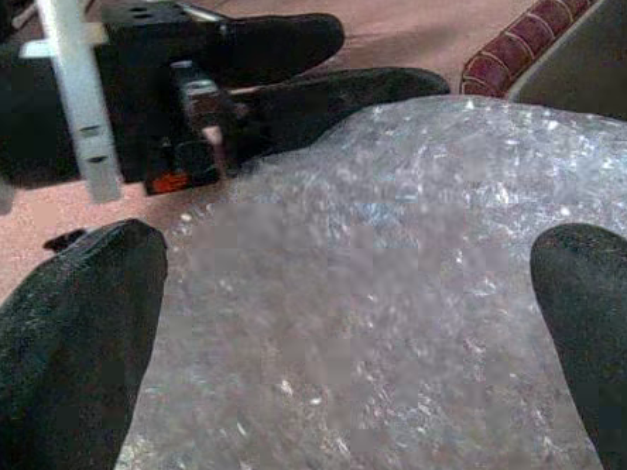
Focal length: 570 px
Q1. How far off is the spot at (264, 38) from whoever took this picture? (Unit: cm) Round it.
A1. ~23 cm

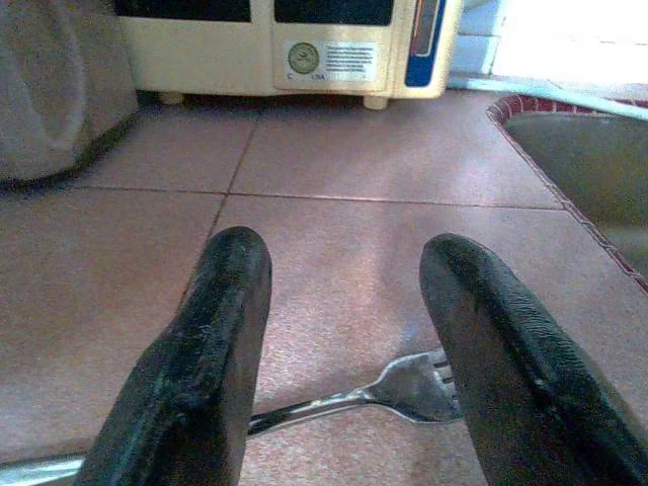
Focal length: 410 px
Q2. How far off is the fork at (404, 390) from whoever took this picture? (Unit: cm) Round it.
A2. ~13 cm

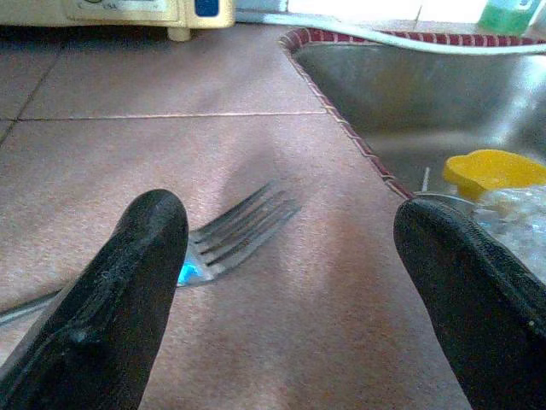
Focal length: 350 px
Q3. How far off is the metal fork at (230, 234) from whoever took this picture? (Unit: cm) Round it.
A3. ~14 cm

